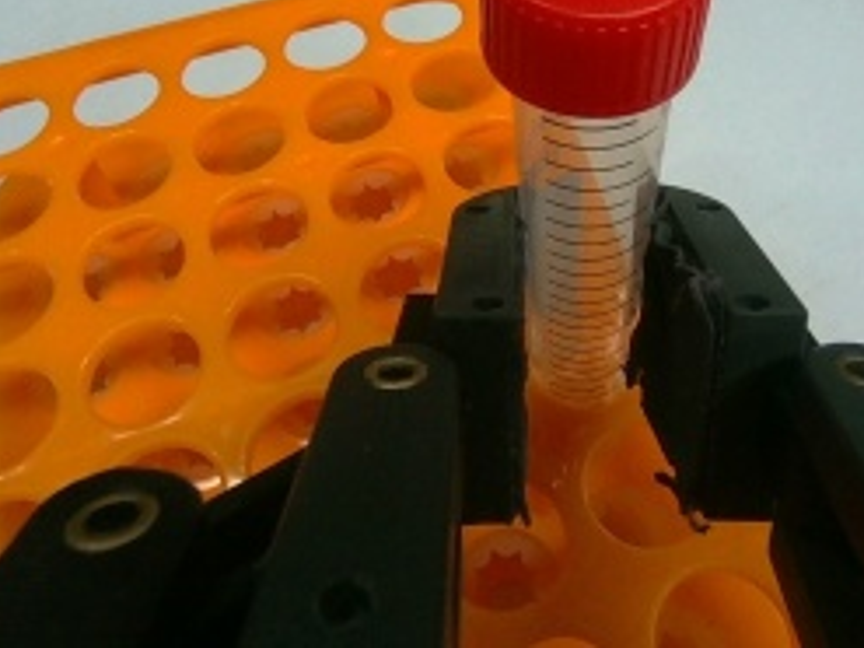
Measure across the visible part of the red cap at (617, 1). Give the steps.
Physical size ≈ 1.7 cm
Endpoints: (484, 1), (708, 1)
Size in pixels = 708 − 484 = 224 px
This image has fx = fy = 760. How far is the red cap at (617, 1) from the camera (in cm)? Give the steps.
Depth = focal length × physical size ÷ size in pixels = 760 × 1.7 ÷ 224 = 5.8 cm
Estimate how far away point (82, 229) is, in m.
0.140
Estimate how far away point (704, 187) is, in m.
0.206
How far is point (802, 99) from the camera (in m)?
0.224
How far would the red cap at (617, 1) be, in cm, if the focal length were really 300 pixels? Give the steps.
Depth = focal length × physical size ÷ size in pixels = 300 × 1.7 ÷ 224 = 2.3 cm
